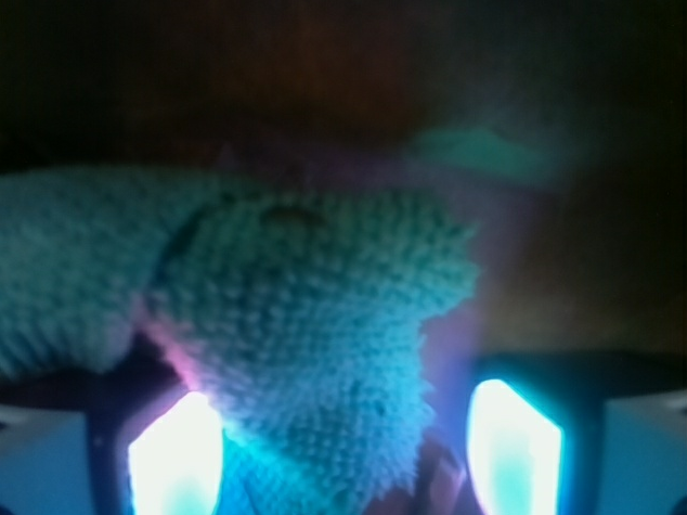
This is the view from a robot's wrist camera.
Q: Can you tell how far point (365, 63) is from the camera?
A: around 2.1 inches
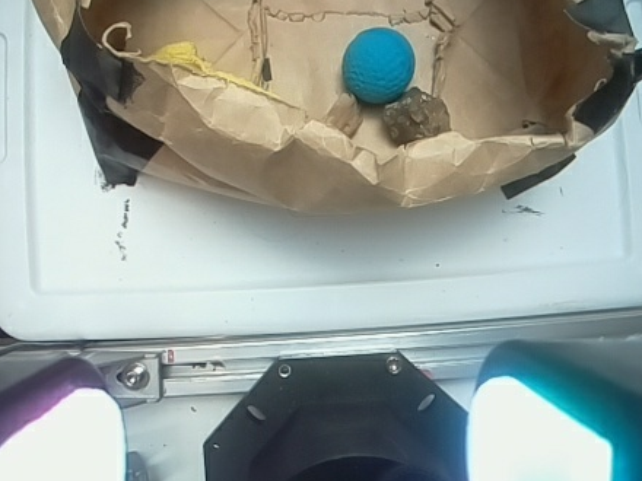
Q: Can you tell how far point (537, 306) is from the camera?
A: around 11.6 inches
